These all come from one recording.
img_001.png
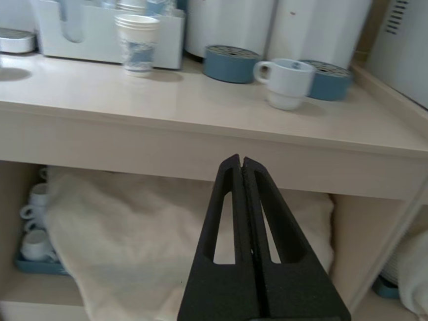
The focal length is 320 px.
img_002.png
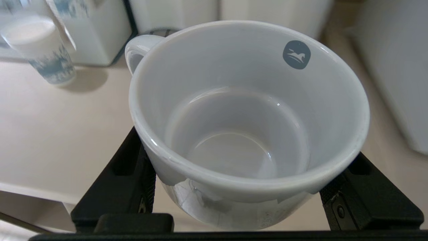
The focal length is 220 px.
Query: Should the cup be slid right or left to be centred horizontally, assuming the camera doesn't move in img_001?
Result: left
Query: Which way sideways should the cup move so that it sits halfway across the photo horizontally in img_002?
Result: right
